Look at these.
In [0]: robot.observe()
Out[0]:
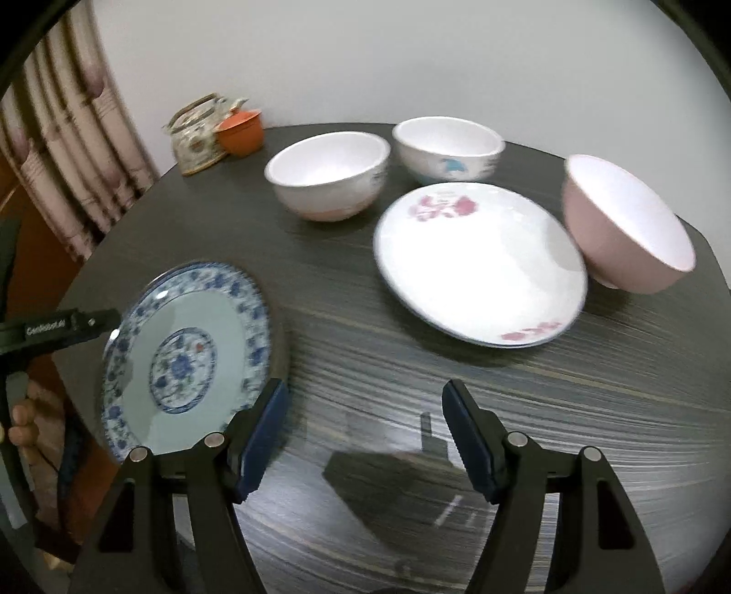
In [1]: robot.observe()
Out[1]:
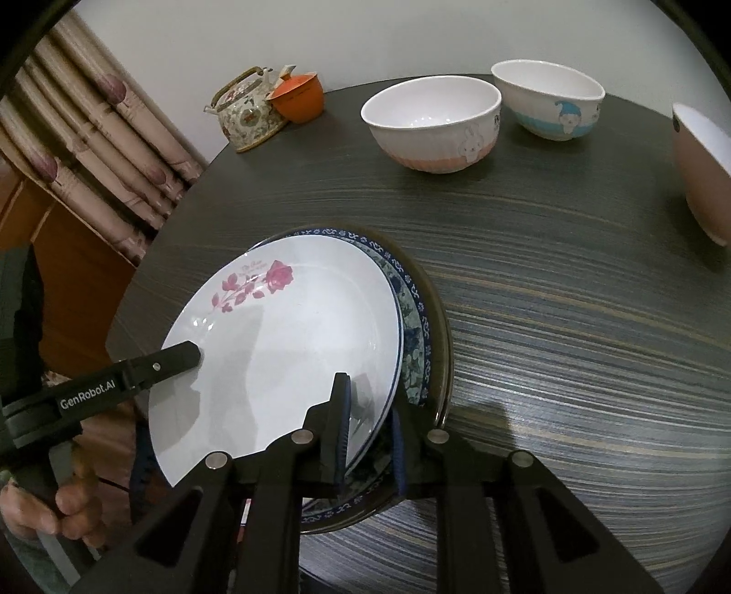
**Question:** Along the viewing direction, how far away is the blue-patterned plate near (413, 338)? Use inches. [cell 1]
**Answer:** 5.0

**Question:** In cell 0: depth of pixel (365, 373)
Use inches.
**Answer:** 7.2

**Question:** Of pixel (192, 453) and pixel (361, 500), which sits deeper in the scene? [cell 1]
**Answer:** pixel (192, 453)

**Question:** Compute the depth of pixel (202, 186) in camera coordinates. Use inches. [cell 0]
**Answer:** 14.5

